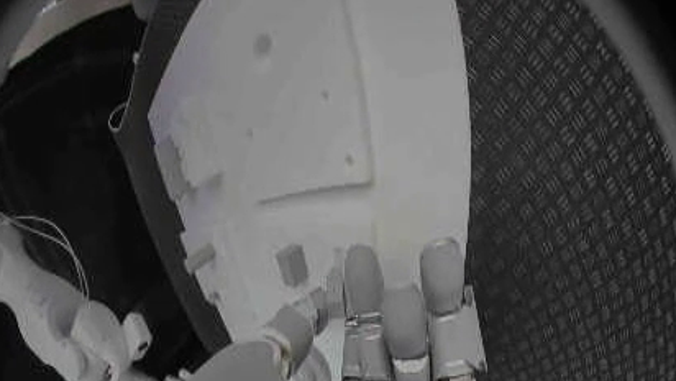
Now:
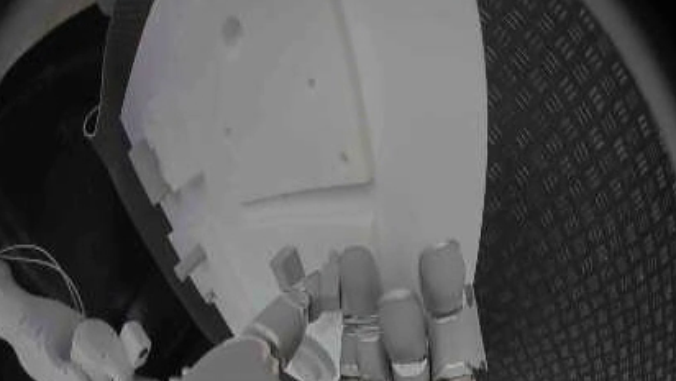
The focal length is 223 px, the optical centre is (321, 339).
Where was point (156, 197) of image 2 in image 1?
[174, 194]
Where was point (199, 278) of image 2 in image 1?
[204, 276]
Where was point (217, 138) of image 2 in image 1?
[238, 140]
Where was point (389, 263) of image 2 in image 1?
[386, 260]
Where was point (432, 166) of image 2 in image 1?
[424, 169]
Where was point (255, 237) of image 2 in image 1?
[264, 235]
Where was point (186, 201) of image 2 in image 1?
[202, 199]
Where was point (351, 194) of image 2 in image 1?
[354, 195]
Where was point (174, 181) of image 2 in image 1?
[194, 179]
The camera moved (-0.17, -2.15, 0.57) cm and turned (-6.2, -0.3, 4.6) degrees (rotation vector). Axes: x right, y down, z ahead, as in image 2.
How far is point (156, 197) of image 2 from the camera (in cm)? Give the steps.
Match in image 1: (174, 194)
Lens distortion: too large to triangulate
Depth by eye ≈ 18.4 cm
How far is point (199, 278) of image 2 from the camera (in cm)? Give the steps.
Match in image 1: (204, 276)
Lens distortion: too large to triangulate
Depth by eye ≈ 29.2 cm
